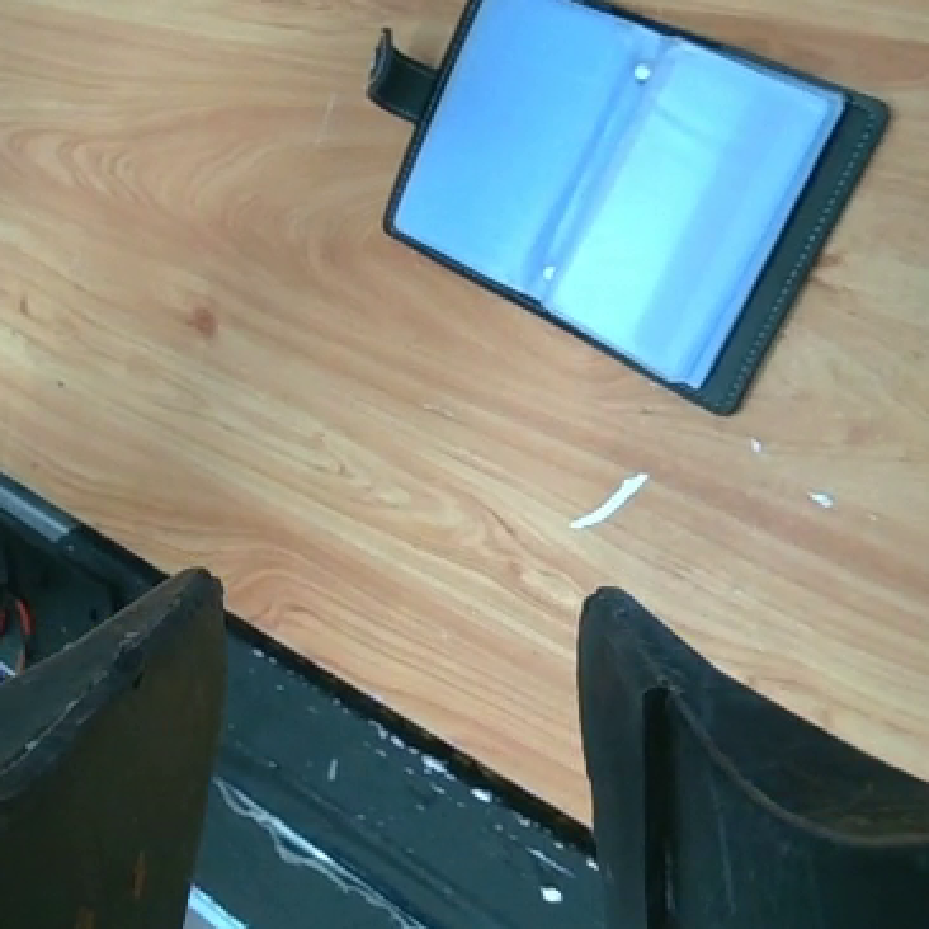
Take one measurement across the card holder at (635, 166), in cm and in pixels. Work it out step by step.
Physical size ≈ 10.1 cm
Edge pixels: (518, 303), (662, 26)
Size in pixels = √((662 - 518)² + (303 - 26)²) = 312 px
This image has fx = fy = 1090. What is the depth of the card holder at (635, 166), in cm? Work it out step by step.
Distance from the camera = focal length · physical size / size in pixels = 1090 · 10.1 / 312 = 35.3 cm
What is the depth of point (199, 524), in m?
0.486
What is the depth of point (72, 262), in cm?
53.0
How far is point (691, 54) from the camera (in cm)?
34.1
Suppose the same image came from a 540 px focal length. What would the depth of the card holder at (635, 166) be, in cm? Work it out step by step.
Distance from the camera = focal length · physical size / size in pixels = 540 · 10.1 / 312 = 17.5 cm
